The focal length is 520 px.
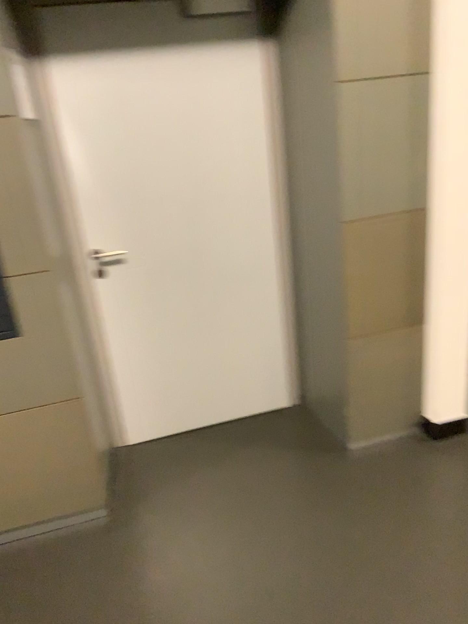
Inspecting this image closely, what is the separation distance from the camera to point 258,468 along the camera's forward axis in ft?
7.76

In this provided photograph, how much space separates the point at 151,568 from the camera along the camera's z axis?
1.88 metres

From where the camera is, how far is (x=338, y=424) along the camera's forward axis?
8.00ft

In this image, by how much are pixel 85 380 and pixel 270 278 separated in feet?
3.34

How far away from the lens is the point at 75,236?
2.08 metres

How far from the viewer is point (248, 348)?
2684 mm

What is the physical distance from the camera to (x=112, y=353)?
2508mm

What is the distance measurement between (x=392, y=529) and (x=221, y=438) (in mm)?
947

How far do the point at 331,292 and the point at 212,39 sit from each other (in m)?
1.17

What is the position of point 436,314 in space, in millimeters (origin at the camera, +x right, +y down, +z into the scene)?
(833, 38, 2119)

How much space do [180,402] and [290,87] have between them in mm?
1593

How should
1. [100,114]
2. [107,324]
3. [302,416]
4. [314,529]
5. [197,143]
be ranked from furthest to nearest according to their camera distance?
1. [302,416]
2. [107,324]
3. [197,143]
4. [100,114]
5. [314,529]

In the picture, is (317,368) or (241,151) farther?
(317,368)

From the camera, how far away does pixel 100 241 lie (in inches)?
90.7

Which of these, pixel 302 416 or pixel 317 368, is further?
pixel 302 416

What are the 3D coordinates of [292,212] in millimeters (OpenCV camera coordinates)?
(282, -440, 2447)

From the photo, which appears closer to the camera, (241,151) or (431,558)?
(431,558)

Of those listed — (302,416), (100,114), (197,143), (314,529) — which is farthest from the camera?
(302,416)

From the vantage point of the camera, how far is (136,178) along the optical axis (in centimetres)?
227

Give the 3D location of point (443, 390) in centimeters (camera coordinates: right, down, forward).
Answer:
(90, 36, 222)

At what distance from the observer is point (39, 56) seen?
6.56 ft

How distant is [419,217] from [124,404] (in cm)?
164

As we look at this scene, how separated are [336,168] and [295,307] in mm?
747
